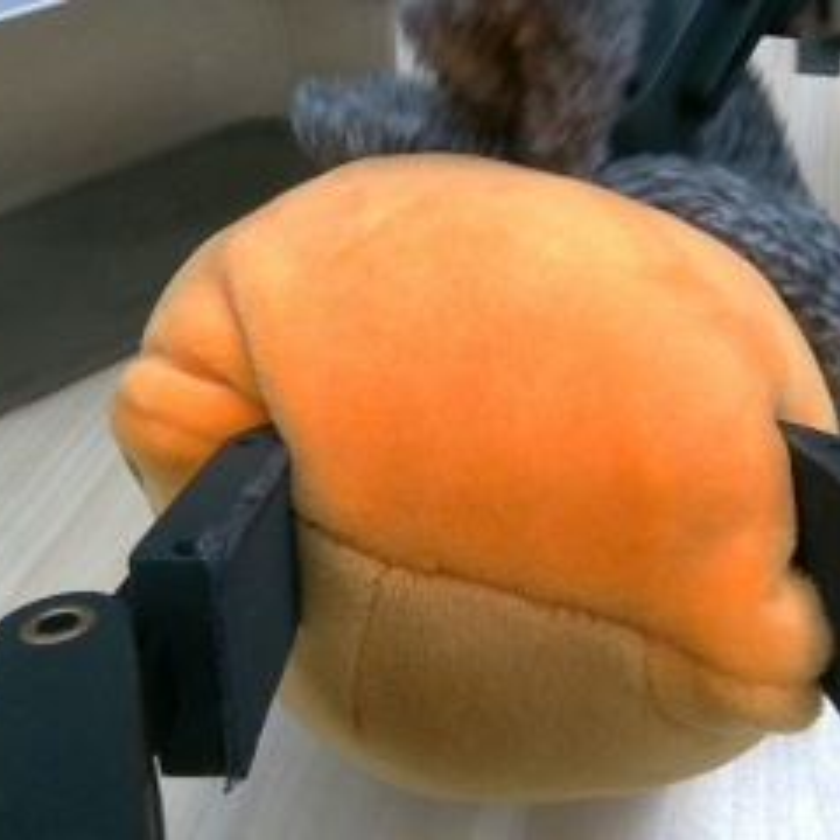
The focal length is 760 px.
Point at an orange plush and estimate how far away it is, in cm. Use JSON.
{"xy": [523, 365], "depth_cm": 7.9}
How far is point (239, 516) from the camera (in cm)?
7.1
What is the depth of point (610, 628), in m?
0.082
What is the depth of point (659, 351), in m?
0.078
